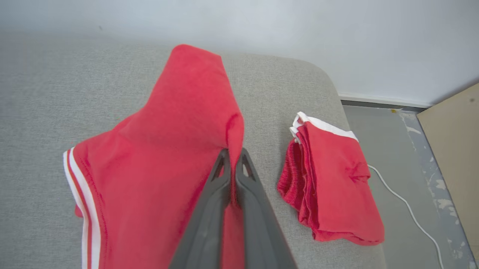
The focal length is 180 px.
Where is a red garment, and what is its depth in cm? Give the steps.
Location: (323, 187)
Endpoints: (307, 116), (338, 238)
Span in pixels = √((338 − 307)² + (238 − 116)²) = 126 px
Physical span ≈ 16.2 cm
Distance from the camera = focal length × physical span ÷ span in pixels = 180 × 16.2 ÷ 126 = 23.1 cm
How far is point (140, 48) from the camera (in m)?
0.316
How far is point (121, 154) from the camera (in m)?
0.182
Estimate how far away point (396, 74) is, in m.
0.618
